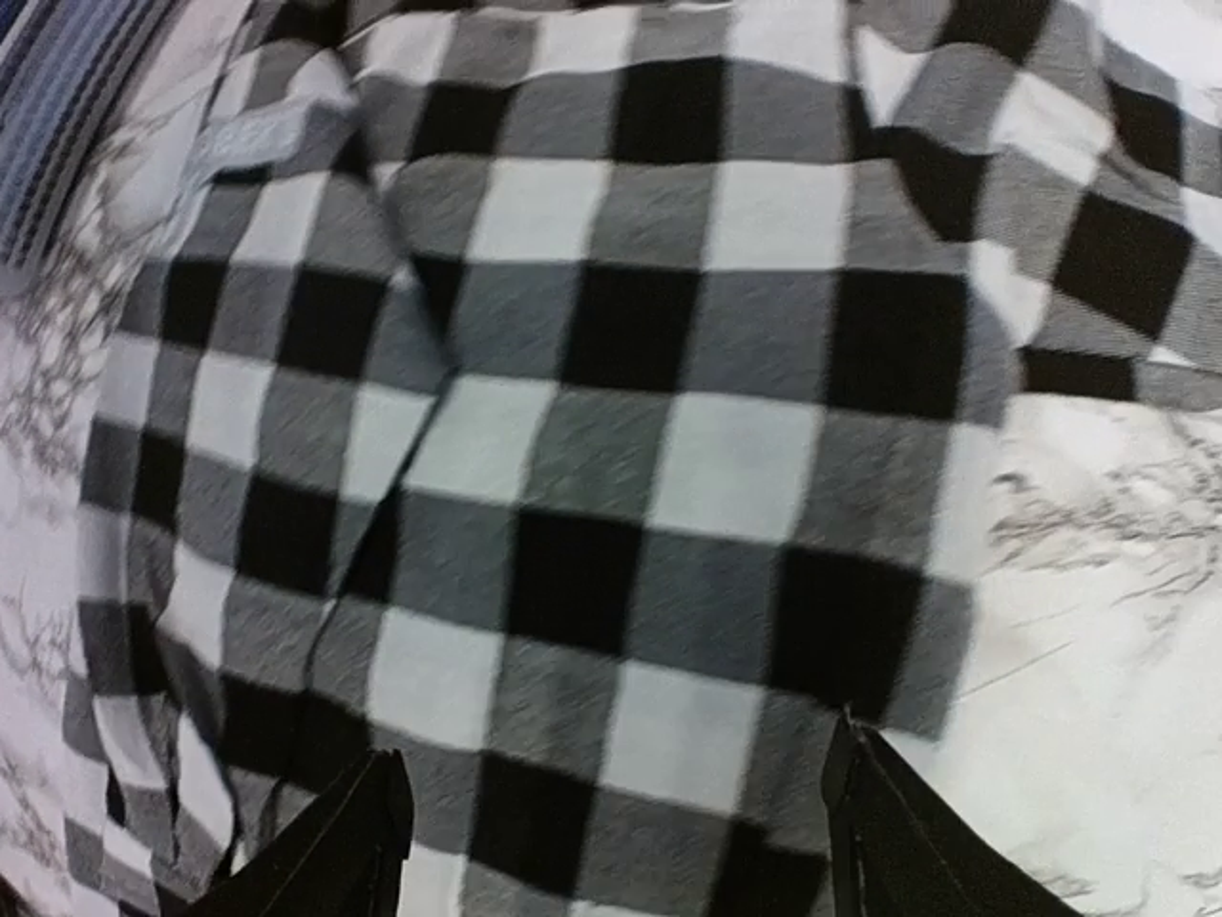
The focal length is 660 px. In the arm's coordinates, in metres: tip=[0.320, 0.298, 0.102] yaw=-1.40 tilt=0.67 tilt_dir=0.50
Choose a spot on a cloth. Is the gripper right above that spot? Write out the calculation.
Cloth: at (558, 390)
Going straight down, the gripper lands at: (675, 689)
Gap right in the image ≈ -0.034 m
Gap up in the image ≈ 0.088 m
Image right, in the arm's axes = (cos(yaw), sin(yaw)) = (cos(-1.40), sin(-1.40)) = (0.170, -0.985)
Image up, in the arm's axes = (-sin(yaw), cos(yaw)) = (0.985, 0.170)
Move = gap right · image right + gap up · image up = -0.034 · (0.170, -0.985) + 0.088 · (0.985, 0.170) = (0.081, 0.048) m
Target = tip + move = (0.320, 0.298) + (0.081, 0.048) = (0.401, 0.346) m
Length of the move = √(0.081² + 0.048²) = 0.094 m
Lined up (within 0.02 m)? 0.094 ≥ 0.02, so no
